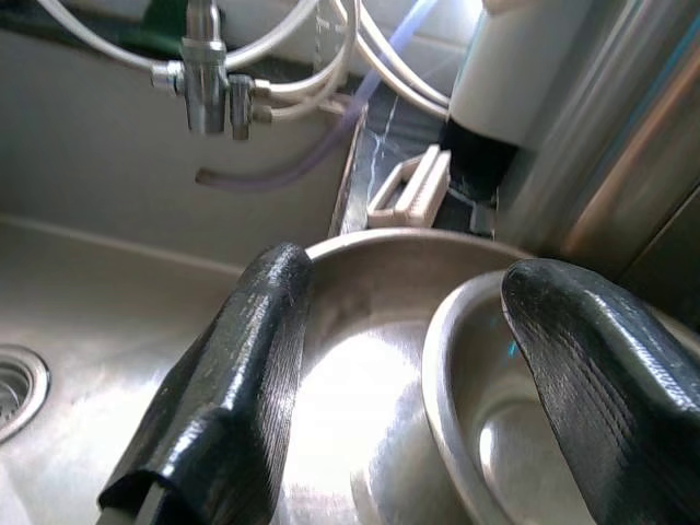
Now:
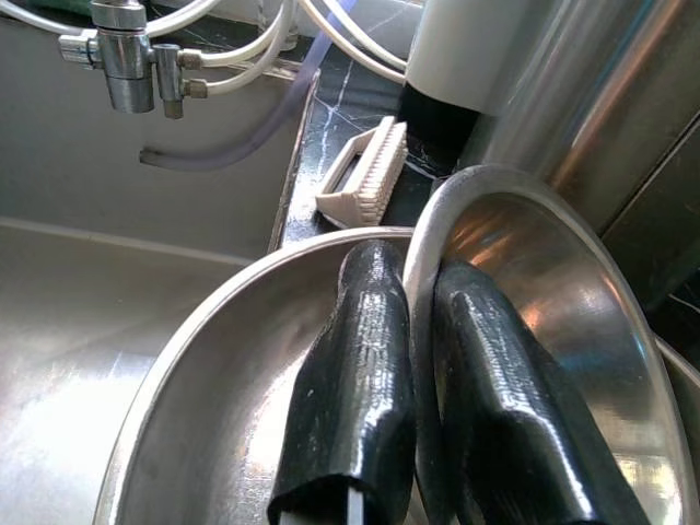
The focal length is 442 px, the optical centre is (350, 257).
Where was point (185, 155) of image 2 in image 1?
[237, 177]
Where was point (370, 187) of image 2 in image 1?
[419, 205]
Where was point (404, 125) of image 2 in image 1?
[448, 154]
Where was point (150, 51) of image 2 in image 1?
[226, 82]
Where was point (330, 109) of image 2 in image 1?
[378, 139]
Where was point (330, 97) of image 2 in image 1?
[378, 129]
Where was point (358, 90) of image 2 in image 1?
[402, 123]
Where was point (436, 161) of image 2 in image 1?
[476, 188]
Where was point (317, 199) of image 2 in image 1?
[369, 215]
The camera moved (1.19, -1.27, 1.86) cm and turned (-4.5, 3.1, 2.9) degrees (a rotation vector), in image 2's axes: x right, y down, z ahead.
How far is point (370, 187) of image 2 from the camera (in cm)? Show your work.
Match in image 1: (419, 205)
Lens distortion: small
Without the rotation = (419, 205) rotated by (4.5, -3.1, -2.9) degrees = (392, 167)
Parallax in x = 392 - 370 = 22 px
Pixels from centre = 392 - 350 = 42 px
Depth = (focal length * move right - pixels from centre * move ahead) / parallax = (442 * 1.19 - 42 * 1.86) / 22 = (525.98 - 78.12) / 22 = 447.86 / 22 = 20.4 cm
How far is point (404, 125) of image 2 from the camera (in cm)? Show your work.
Match in image 1: (448, 154)
Lens distortion: small
Without the rotation = (448, 154) rotated by (4.5, -3.1, -2.9) degrees = (419, 114)
Parallax in x = 419 - 404 = 15 px
Pixels from centre = 419 - 350 = 69 px
Depth = (focal length * move right - pixels from centre * move ahead) / parallax = (442 * 1.19 - 69 * 1.86) / 15 = (525.98 - 128.34) / 15 = 397.64 / 15 = 26.5 cm
